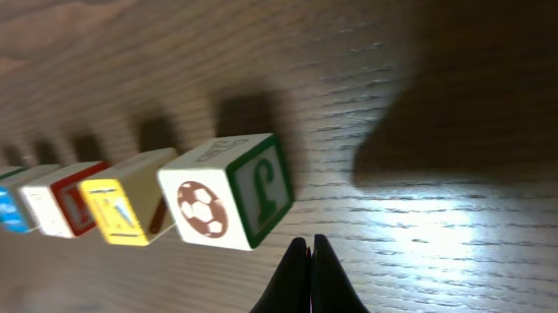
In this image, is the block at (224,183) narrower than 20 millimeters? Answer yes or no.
No
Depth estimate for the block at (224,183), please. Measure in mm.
96 millimeters
